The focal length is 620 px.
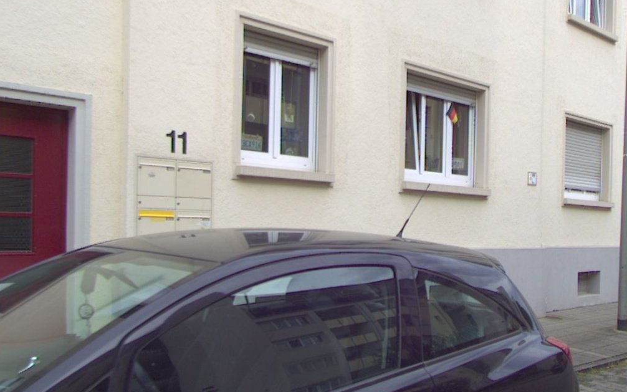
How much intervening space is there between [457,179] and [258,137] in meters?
3.30

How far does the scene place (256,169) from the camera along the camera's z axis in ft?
20.6

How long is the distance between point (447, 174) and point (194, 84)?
13.2ft

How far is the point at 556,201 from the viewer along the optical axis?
1035 centimetres

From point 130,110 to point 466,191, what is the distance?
4.68 metres

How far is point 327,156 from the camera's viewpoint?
6979 mm

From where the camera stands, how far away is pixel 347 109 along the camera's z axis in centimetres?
714

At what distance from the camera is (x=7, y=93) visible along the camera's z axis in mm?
5083

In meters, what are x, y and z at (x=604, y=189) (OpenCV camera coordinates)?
(5.61, -0.12, 11.68)

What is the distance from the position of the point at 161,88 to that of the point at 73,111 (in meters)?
0.78

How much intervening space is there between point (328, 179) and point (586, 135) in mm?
6679

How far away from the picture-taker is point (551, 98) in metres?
10.3

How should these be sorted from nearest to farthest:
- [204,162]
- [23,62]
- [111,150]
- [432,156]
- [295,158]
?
1. [23,62]
2. [111,150]
3. [204,162]
4. [295,158]
5. [432,156]

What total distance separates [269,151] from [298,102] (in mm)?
1018

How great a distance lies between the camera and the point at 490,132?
8.81 m

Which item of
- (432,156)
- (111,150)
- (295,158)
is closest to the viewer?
(111,150)

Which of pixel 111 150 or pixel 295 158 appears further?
pixel 295 158

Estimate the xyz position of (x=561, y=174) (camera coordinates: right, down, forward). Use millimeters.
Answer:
(4244, -349, 10449)

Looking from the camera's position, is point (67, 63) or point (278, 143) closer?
point (67, 63)

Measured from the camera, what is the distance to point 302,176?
260 inches

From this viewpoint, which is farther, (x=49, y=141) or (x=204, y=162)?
(x=204, y=162)

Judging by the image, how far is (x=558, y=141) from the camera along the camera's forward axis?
408 inches

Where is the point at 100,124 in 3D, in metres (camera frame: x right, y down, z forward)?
(-1.86, -0.59, 5.53)
